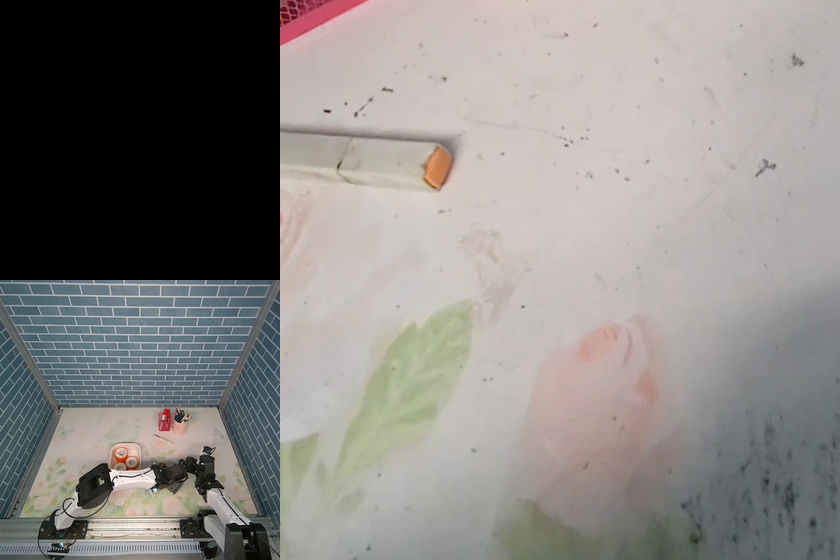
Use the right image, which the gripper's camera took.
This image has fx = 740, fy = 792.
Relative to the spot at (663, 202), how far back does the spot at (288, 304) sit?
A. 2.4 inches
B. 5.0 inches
A
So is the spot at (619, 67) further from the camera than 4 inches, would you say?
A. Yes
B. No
A
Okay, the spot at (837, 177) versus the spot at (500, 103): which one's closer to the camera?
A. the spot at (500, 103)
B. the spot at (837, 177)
B
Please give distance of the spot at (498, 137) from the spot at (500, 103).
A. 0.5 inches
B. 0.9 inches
A
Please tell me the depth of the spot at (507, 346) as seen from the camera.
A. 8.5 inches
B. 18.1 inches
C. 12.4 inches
A
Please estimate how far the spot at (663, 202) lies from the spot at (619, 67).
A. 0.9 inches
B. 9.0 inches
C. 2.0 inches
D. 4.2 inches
C
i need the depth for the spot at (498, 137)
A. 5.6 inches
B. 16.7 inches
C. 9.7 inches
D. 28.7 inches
C
